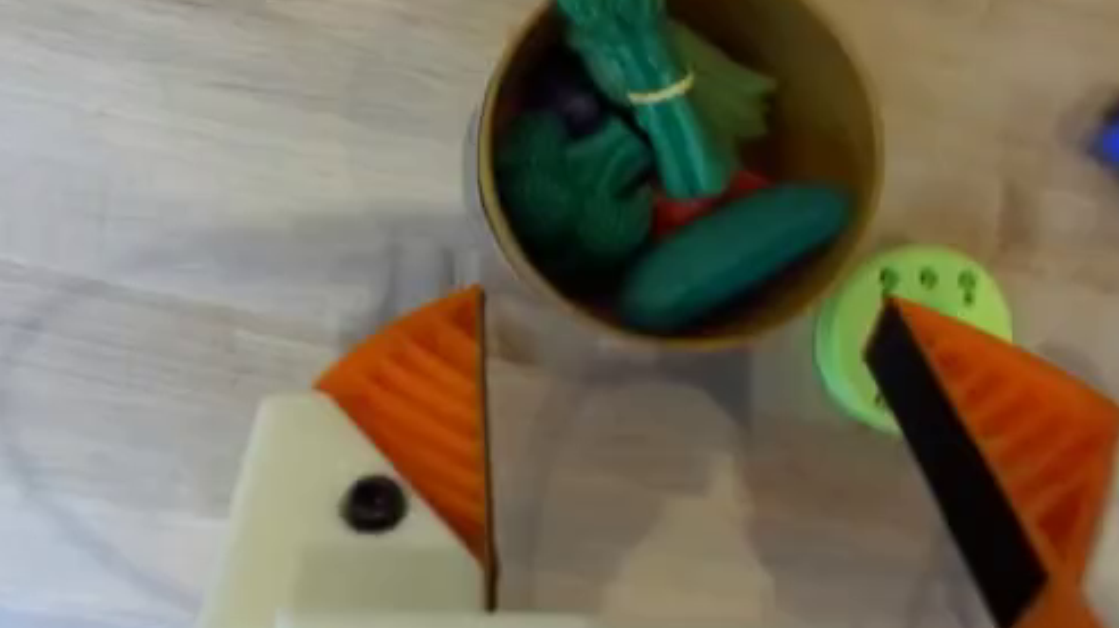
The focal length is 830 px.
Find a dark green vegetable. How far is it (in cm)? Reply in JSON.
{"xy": [735, 246], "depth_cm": 29.5}
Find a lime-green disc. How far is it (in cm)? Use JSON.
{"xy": [931, 276], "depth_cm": 39.9}
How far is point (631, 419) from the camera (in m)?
0.379
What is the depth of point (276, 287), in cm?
36.5
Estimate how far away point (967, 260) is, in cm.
39.8
